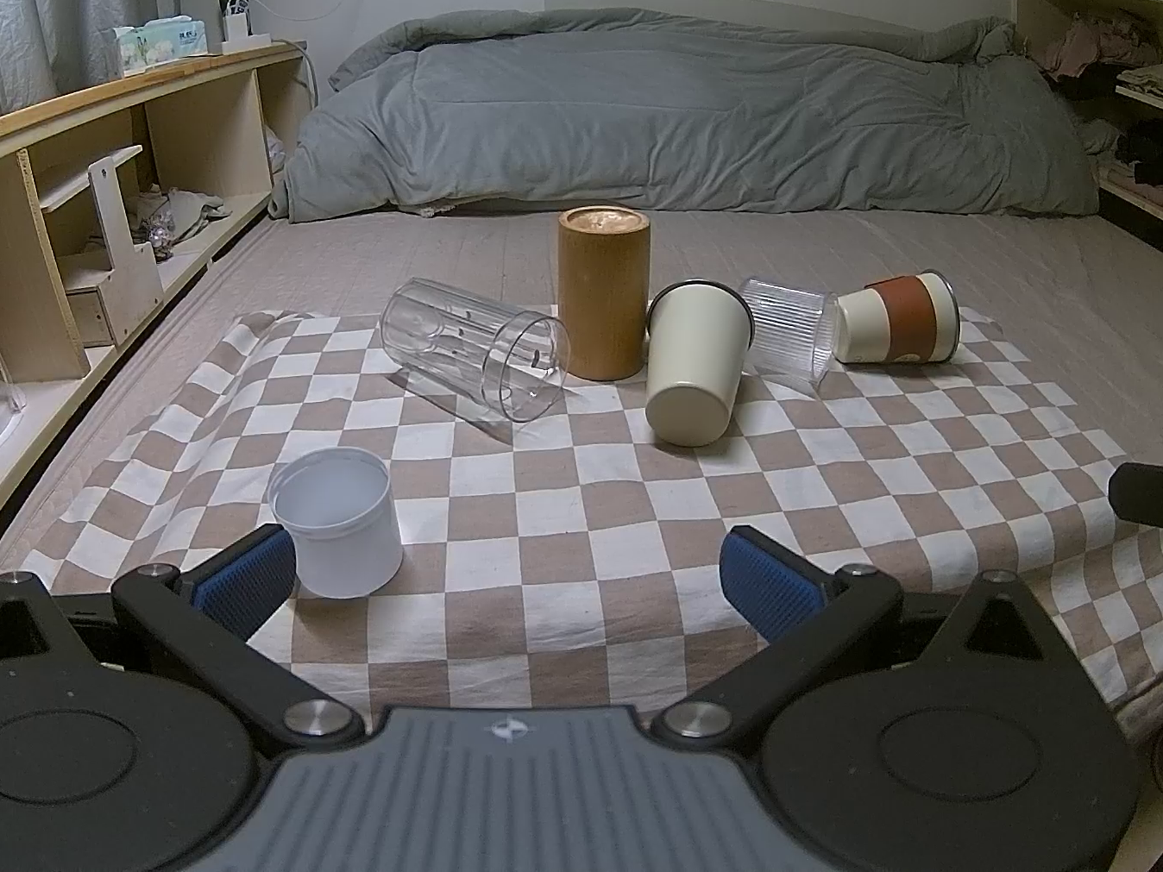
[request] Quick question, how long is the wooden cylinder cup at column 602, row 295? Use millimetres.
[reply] Looks like 133 millimetres.
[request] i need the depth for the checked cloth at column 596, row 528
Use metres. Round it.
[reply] Depth: 0.36 metres.
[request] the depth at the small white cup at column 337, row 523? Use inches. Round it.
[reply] It's about 11 inches away.
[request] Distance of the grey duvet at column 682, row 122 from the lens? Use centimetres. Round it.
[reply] It's roughly 108 centimetres from the lens.
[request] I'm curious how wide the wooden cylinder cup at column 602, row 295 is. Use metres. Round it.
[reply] Best guess: 0.07 metres.
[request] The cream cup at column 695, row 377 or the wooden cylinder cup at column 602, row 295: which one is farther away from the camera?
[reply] The wooden cylinder cup sits farther back.
